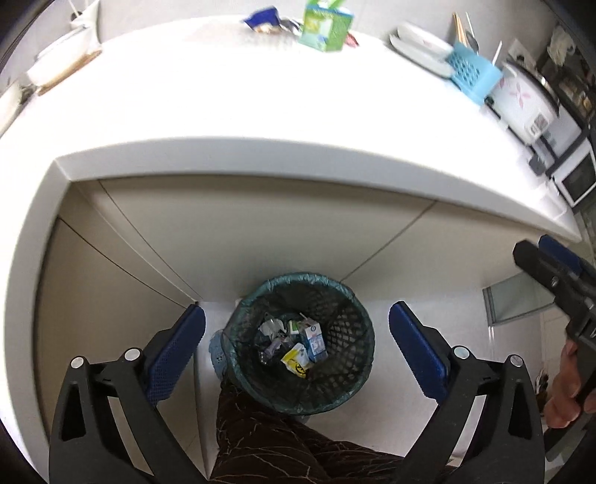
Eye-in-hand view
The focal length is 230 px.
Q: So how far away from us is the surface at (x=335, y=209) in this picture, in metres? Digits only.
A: 0.256
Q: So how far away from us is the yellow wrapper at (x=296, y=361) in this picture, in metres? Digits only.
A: 0.548
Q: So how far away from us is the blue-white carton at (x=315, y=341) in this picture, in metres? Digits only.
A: 0.556
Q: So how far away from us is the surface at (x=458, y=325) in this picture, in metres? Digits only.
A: 1.018
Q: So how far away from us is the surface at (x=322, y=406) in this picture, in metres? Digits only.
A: 0.343
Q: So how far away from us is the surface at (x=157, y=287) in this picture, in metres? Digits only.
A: 0.437
